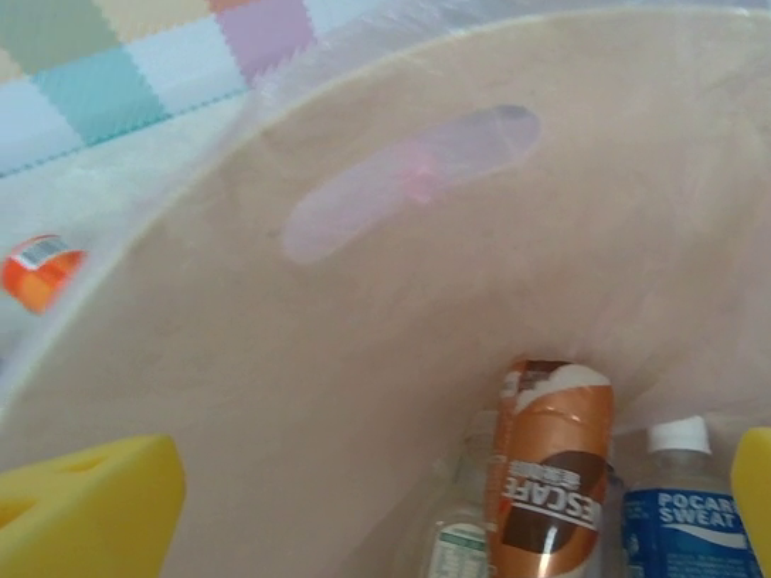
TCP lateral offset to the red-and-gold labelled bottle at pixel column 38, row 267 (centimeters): 30.5 to the left
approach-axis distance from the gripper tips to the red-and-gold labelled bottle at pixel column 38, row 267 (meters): 0.292
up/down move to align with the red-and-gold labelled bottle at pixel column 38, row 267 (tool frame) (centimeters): 11.8 down
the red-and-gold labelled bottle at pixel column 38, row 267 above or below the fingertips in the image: above
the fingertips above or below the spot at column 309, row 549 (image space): above
